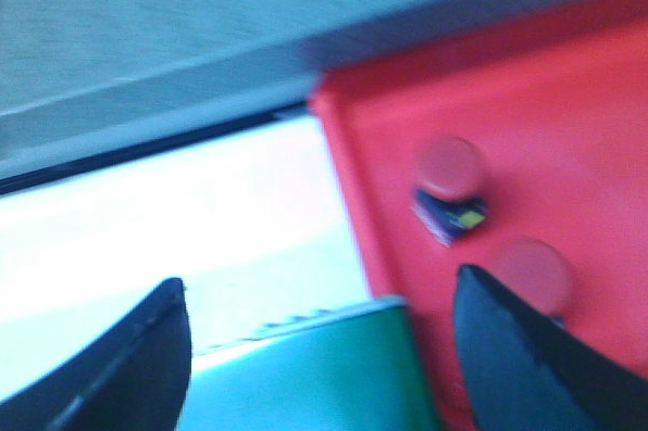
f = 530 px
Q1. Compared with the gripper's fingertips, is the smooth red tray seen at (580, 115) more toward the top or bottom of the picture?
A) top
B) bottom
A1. A) top

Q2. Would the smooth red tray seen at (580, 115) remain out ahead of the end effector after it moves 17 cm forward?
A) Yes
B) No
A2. A) Yes

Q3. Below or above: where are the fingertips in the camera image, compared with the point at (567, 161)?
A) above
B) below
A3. B) below

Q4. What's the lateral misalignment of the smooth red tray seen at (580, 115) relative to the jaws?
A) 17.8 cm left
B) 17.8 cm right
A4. B) 17.8 cm right

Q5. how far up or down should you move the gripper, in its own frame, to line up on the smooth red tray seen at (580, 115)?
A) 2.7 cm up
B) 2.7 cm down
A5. B) 2.7 cm down

